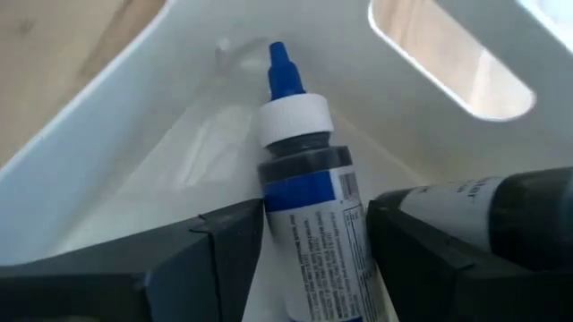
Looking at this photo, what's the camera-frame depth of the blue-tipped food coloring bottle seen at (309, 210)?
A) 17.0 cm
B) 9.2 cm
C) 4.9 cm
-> B
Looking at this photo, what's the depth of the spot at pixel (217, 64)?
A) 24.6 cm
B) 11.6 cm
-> B
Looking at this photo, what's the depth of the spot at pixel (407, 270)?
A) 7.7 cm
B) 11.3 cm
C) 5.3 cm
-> A
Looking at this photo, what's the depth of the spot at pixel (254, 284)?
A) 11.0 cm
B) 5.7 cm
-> A
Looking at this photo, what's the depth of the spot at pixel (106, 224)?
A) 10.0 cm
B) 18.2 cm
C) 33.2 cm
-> A
